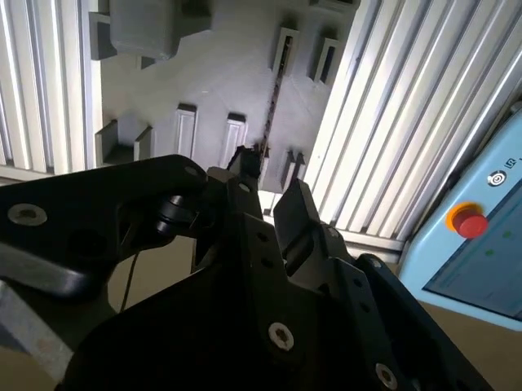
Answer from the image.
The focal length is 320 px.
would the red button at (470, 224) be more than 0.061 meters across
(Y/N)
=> N
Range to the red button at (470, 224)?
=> approx. 31.7 centimeters
